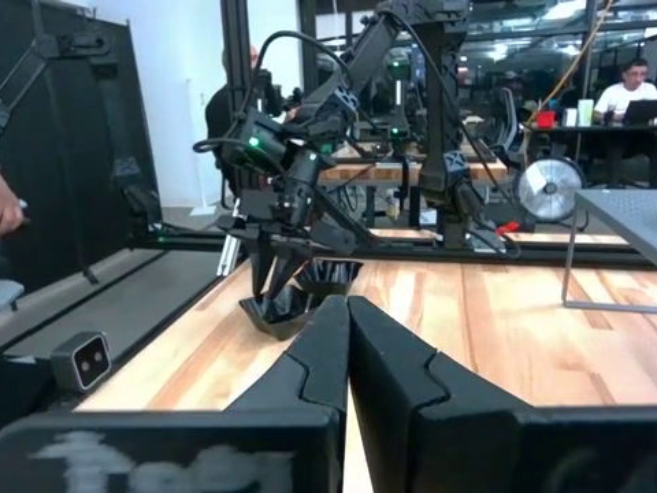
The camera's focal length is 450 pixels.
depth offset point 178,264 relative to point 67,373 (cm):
279.4
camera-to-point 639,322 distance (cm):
54.0
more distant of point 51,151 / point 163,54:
point 163,54
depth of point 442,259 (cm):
75.9
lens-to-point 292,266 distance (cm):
54.9
